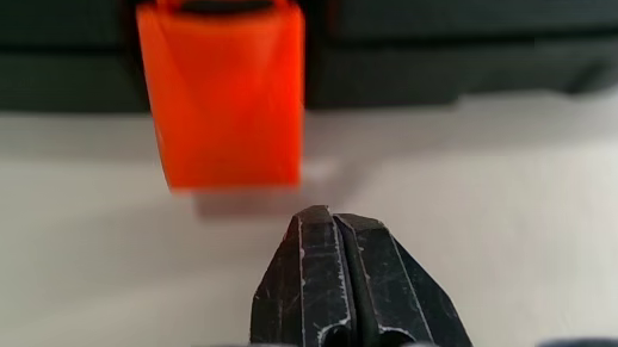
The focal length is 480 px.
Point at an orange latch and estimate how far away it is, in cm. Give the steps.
Location: (224, 70)
Edges: (147, 81), (302, 81)
Size in pixels = 302 − 147 = 155 px
Actual size ≈ 2.7 cm
Depth = focal length × actual size ÷ size in pixels = 480 × 2.7 ÷ 155 = 8.4 cm
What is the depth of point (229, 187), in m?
0.095
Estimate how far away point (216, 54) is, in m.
0.080
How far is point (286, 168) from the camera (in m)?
0.093
